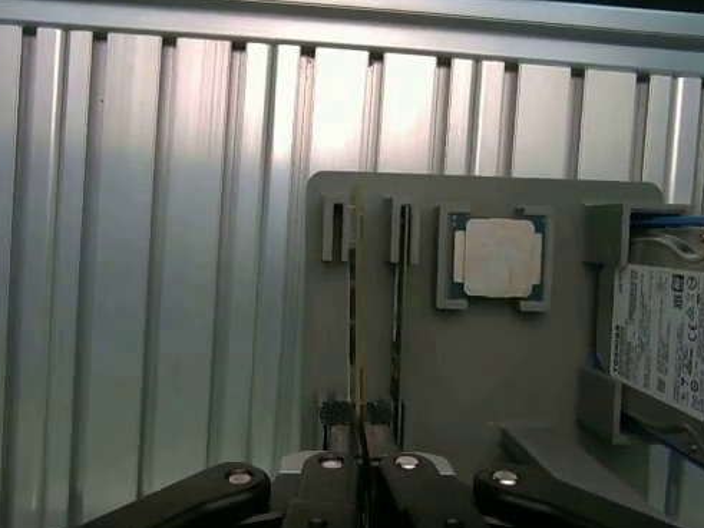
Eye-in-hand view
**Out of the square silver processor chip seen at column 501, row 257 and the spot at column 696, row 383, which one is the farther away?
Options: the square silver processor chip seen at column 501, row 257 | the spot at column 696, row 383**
the square silver processor chip seen at column 501, row 257

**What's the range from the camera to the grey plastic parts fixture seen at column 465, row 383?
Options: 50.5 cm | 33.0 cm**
33.0 cm

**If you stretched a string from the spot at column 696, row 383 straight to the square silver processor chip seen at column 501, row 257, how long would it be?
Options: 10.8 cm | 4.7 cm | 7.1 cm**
10.8 cm

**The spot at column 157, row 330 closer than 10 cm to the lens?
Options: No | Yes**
No

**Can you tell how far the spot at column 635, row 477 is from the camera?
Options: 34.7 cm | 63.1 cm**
34.7 cm

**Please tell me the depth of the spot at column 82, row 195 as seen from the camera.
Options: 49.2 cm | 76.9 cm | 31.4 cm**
31.4 cm

